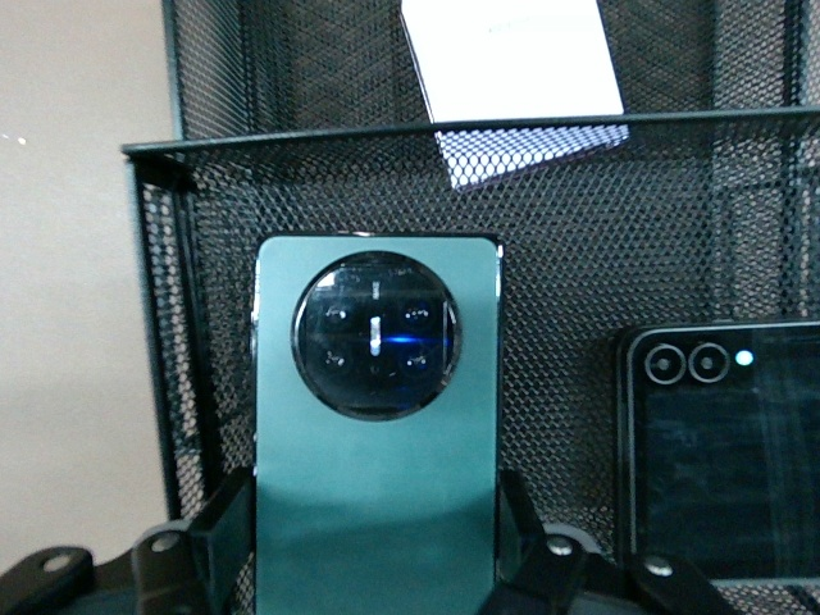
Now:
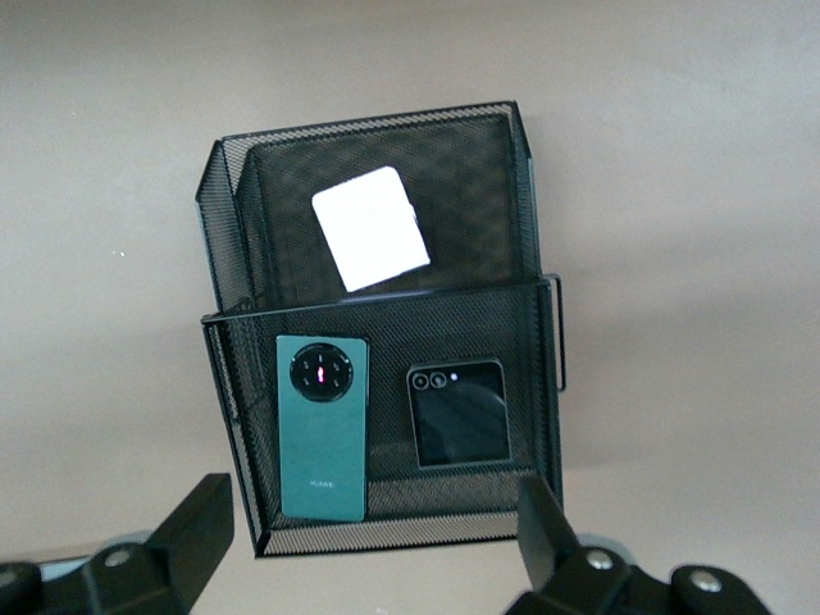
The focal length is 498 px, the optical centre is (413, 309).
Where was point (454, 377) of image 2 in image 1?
[745, 358]
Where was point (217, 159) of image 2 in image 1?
out of view
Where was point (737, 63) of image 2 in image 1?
out of view
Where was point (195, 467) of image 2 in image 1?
[108, 542]
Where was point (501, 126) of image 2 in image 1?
out of view
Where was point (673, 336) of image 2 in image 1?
out of view
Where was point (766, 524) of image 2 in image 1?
out of view
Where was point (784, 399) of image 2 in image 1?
out of view
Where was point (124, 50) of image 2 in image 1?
out of view
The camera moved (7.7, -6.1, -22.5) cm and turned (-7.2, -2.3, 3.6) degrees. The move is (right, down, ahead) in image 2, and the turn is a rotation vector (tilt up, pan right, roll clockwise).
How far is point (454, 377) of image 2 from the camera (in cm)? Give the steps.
Match in image 1: (745, 358)
Lens distortion: small
Without the rotation = (745, 358) rotated by (7.2, 2.3, -3.6) degrees = (775, 274)
Disparity in x = 775 - 454 = 321 px
Pixels from centre = 775 - 413 = 362 px
Depth = (focal length * move right - pixels from centre * move ahead) / disparity = (498 * 7.7 - 362 * (-22.5)) / 321 = (3834.6 - (-8145)) / 321 = 11979.6 / 321 = 37.3 cm
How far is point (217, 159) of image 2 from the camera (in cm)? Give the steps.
Match in image 1: out of view, so can't triangulate
Depth ~ 39.1 cm
